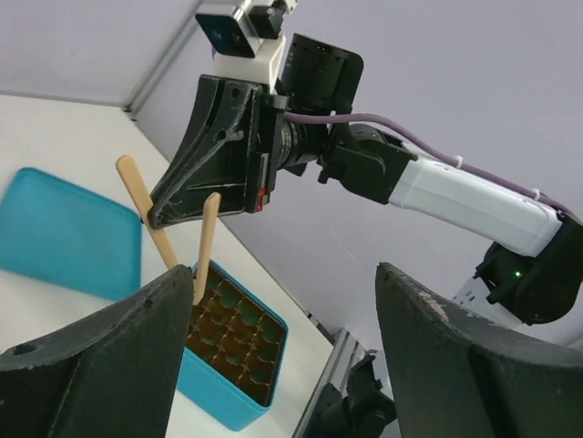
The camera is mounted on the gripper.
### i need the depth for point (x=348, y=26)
Approximately 774 millimetres.

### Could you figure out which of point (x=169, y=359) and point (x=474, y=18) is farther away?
Point (x=474, y=18).

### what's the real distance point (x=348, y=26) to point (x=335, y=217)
Approximately 384 millimetres.

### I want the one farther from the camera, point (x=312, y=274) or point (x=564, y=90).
Point (x=312, y=274).

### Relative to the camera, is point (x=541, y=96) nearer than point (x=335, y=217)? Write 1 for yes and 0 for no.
1

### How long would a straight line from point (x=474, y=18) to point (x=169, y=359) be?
Approximately 799 millimetres.

